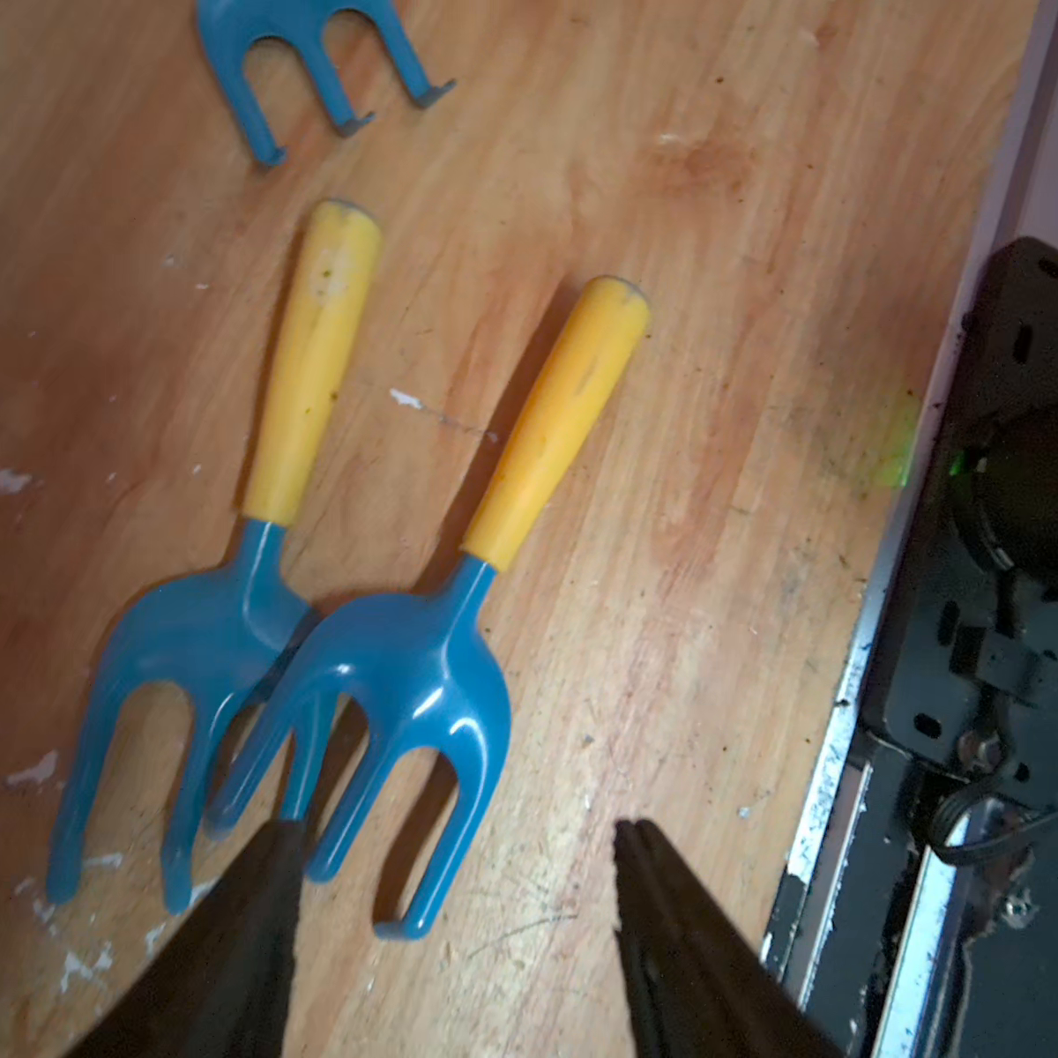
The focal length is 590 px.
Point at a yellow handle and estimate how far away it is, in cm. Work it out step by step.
Location: (584, 365)
Opposite edges: (478, 557), (629, 283)
Apparent size = sqrt((629 - 478)^2 + (557 - 283)^2) = 313 px
Real size: about 9.9 cm
Distance from the camera = focal length * real size / apparent size = 590 * 9.9 / 313 = 18.7 cm
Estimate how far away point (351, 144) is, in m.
0.223
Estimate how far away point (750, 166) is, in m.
0.240
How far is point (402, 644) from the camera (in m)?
0.178
